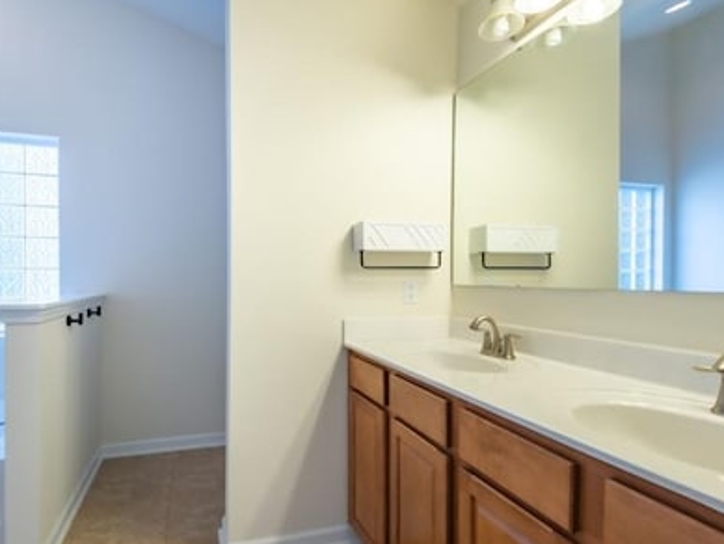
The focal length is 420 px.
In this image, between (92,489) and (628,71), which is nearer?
(628,71)

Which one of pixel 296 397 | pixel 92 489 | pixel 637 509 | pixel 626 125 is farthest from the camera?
pixel 92 489

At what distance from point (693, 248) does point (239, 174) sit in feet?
4.65

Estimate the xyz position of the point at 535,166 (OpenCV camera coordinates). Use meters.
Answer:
(0.63, -0.39, 1.74)

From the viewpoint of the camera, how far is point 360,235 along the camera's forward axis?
1761 millimetres

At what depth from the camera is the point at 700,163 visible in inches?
49.1

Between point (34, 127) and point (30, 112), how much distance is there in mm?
91

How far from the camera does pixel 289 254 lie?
1.70m

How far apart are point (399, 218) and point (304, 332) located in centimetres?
65

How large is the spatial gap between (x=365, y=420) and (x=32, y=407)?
1273 millimetres

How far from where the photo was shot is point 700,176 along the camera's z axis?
1.25 m

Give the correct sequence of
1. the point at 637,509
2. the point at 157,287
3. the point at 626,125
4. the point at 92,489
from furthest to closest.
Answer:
the point at 157,287 > the point at 92,489 > the point at 626,125 > the point at 637,509

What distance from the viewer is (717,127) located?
1.22 metres

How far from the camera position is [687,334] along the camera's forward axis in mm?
1216

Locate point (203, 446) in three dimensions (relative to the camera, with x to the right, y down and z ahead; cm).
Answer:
(-112, 122, 272)

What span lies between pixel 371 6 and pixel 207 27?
1.40 meters

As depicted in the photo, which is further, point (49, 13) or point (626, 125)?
point (49, 13)

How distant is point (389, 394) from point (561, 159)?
40.6 inches

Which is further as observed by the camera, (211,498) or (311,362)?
(211,498)

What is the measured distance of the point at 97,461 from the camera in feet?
7.68

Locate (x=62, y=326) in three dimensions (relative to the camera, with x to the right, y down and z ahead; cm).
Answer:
(-137, 25, 170)

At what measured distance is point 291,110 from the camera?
1712mm

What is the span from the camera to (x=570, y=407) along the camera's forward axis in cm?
99
